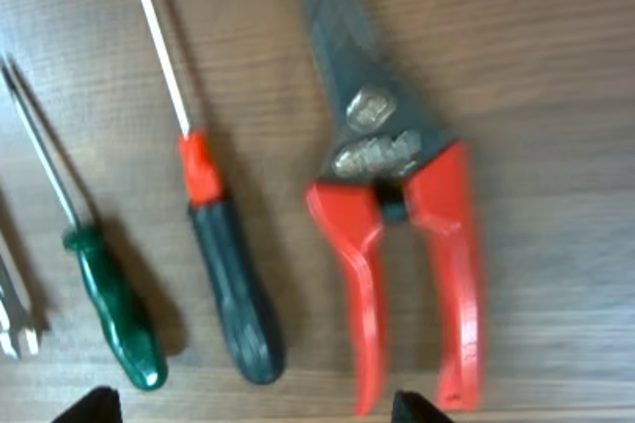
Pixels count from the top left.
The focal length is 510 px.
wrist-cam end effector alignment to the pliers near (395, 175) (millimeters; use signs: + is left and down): (-44, -19)
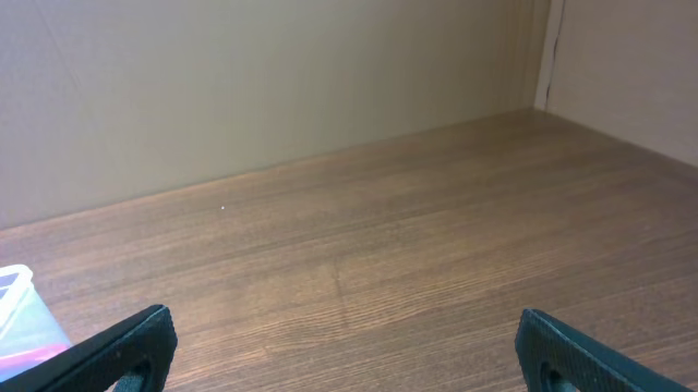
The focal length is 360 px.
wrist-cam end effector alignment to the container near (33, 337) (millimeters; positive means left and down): (250, 149)
